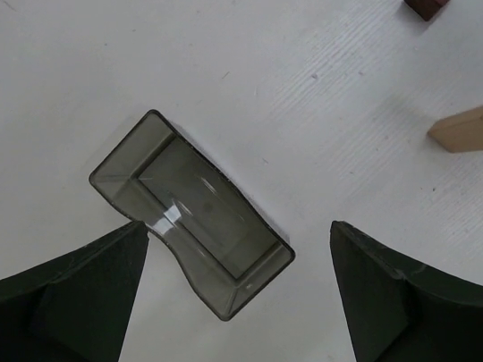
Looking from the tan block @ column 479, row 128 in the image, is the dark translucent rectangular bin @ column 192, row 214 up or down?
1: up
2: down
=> 2
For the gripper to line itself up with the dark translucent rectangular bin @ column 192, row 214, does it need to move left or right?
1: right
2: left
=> 2
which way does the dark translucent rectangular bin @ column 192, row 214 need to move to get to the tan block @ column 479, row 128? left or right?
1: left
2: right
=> 2
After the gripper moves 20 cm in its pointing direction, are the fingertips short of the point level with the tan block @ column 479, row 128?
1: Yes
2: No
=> 2
